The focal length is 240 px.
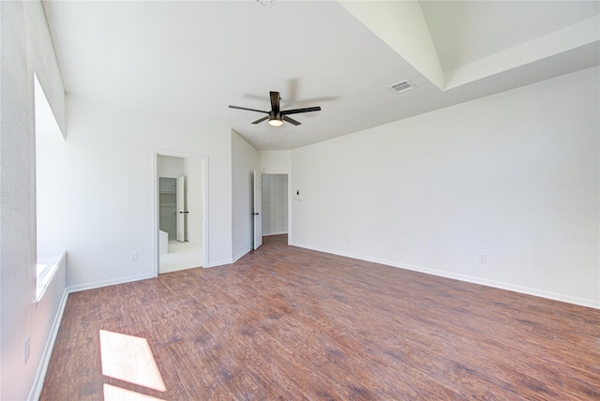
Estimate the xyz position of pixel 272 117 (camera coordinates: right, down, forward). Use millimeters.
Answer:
(-383, -1148, 3342)

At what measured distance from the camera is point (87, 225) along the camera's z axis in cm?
341

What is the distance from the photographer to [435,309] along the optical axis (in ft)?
9.19

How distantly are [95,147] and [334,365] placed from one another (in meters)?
4.15

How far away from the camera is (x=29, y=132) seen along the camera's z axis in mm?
1505

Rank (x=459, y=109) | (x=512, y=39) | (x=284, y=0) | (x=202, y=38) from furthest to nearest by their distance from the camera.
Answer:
(x=459, y=109) → (x=512, y=39) → (x=202, y=38) → (x=284, y=0)

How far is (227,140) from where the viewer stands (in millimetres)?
4777

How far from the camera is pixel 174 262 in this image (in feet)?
16.1

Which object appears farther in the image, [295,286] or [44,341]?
[295,286]

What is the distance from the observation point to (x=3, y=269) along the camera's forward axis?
110 centimetres

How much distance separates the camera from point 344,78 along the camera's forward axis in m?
2.97

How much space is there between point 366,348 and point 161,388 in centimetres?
156

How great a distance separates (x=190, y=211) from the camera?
7340 mm

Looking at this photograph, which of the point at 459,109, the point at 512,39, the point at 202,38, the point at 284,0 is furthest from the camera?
the point at 459,109

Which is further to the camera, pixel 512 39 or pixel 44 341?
pixel 512 39

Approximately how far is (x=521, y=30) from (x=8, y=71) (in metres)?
4.35

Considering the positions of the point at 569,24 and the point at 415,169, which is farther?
the point at 415,169

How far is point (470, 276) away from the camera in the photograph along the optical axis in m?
3.70

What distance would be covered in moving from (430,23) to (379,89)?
91cm

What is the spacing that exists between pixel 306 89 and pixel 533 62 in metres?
2.60

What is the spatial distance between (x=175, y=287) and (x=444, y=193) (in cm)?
447

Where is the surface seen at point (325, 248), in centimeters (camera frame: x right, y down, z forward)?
(64, 119, 595)

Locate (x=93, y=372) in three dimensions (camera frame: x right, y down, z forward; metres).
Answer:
(-1.53, 1.27, 1.79)
